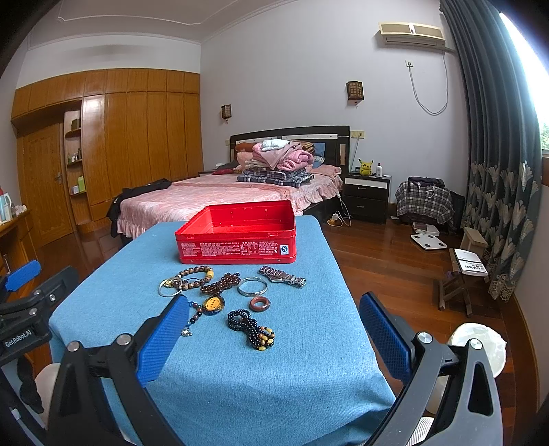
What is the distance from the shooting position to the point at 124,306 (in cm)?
27.4

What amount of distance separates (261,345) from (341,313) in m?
0.117

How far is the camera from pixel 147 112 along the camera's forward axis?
2539 millimetres

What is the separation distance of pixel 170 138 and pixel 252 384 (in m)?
3.840

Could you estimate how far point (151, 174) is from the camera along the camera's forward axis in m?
2.933

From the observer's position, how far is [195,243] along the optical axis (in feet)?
1.273

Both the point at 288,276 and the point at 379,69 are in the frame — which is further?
the point at 379,69

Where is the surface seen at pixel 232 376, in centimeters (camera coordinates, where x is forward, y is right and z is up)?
(18.1, -4.4, -14.9)

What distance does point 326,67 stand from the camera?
1.961 metres

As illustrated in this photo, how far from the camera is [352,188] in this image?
2005 millimetres

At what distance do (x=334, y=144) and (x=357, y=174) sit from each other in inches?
21.02

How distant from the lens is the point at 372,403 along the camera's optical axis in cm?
13.5

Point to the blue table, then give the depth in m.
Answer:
(275, 377), 0.180 m

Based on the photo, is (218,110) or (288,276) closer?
(288,276)

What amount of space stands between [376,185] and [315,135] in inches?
40.43

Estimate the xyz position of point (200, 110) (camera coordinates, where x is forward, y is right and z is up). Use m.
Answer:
(3.370, -1.428, 2.372)

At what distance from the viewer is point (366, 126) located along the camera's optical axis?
2033 mm

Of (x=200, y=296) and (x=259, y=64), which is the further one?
(x=259, y=64)
